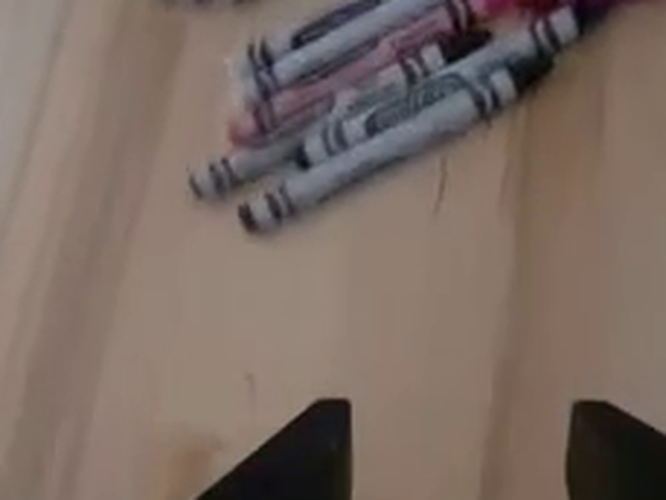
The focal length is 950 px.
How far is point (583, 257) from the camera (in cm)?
22.4
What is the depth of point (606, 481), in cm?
9.2
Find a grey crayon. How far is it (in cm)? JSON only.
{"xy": [487, 97], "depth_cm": 24.0}
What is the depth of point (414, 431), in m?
0.224
